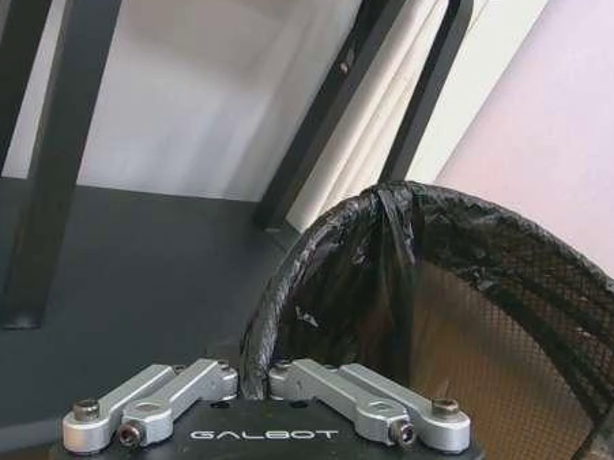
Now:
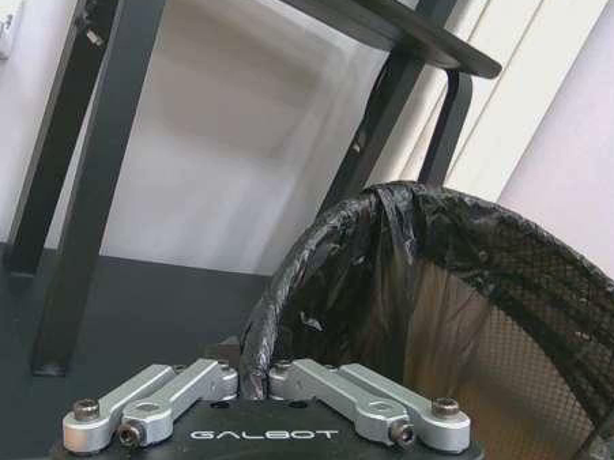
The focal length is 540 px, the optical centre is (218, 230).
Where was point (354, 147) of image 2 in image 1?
[341, 66]
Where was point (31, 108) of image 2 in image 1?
out of view
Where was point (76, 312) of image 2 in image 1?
[50, 259]
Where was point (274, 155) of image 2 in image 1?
[249, 72]
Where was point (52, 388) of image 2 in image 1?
[25, 342]
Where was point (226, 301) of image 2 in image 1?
[199, 231]
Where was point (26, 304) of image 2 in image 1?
out of view
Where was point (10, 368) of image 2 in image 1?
out of view
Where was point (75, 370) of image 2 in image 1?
[49, 320]
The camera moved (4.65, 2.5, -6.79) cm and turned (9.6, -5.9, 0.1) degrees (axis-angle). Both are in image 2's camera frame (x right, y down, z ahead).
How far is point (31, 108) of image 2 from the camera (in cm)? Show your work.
Match in image 1: out of view, so can't triangulate
Depth ≈ 77.5 cm
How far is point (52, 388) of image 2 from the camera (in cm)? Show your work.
Match in image 1: (25, 342)
Lens distortion: small
With the camera's turn undone = (25, 342) rotated by (-9.6, 5.9, -0.1) degrees = (78, 436)
Disparity in y = 436 − 388 = 48 px
Pixels from centre = 436 − 230 = 206 px
Depth = (focal length × move down − pixels from centre × move ahead) / disparity = (540 × 2.5 − 206 × (-6.79)) / 48 = (1350 − (-1398.74)) / 48 = 2748.74 / 48 = 57.3 cm
